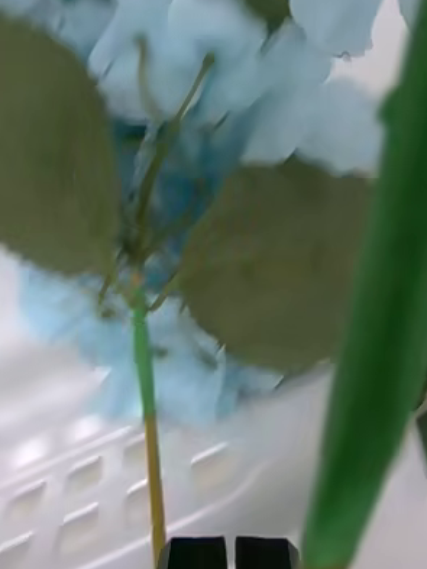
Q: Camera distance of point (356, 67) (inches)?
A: 10.6in.
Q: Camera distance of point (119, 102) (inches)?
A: 7.6in.
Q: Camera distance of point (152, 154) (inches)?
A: 7.6in.
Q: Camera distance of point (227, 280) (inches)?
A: 8.2in.
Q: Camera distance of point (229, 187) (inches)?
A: 7.8in.
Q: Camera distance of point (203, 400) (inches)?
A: 9.3in.
